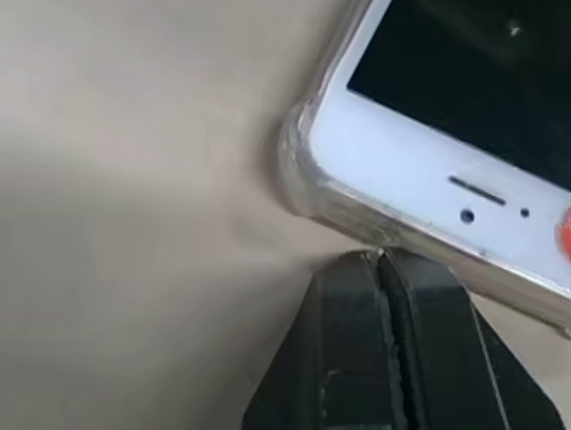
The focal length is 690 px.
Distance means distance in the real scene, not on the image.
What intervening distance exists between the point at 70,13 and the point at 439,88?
2.30 inches

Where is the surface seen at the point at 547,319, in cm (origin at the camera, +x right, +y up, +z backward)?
(3.8, -1.5, -9.7)

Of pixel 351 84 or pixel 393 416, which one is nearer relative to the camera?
pixel 393 416

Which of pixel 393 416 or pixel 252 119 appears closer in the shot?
pixel 393 416

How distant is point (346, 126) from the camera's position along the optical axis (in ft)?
0.329

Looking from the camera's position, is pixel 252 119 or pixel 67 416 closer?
pixel 67 416

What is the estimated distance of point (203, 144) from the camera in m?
0.104

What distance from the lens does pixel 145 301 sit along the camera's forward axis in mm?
93

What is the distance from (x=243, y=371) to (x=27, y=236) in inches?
1.37

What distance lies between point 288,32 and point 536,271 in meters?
0.055

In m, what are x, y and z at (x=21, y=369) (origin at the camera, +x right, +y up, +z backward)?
(-0.033, -0.020, -0.087)

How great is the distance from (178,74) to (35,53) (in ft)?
0.071

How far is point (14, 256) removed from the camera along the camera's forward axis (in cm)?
9.4

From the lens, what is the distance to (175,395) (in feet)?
0.287

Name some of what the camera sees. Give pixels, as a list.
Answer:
- clear plastic phone case (322, 193)

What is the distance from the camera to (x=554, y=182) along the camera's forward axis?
100 millimetres

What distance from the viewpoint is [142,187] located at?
0.100 meters

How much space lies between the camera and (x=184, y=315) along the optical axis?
93mm
